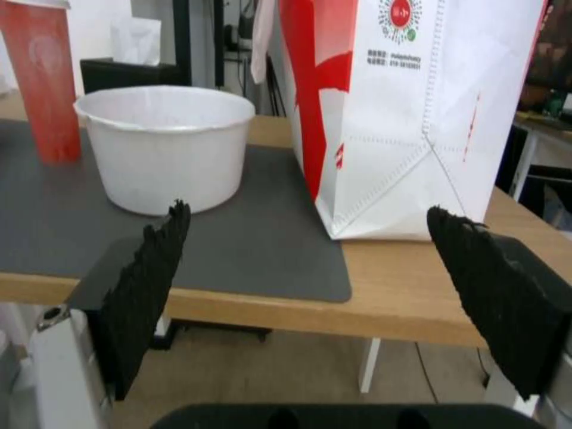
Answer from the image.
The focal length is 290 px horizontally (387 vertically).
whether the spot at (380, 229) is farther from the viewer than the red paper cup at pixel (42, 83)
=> no
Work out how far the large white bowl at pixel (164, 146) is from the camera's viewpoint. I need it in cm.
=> 31.5 centimeters
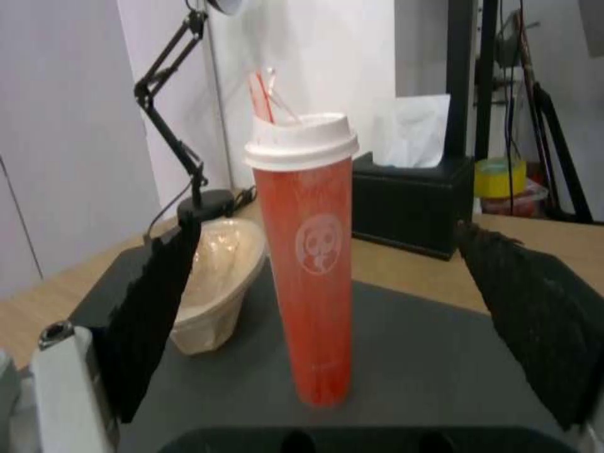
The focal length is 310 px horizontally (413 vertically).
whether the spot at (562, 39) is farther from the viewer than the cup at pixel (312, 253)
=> yes
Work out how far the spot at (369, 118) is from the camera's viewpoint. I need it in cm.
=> 65.6 centimeters
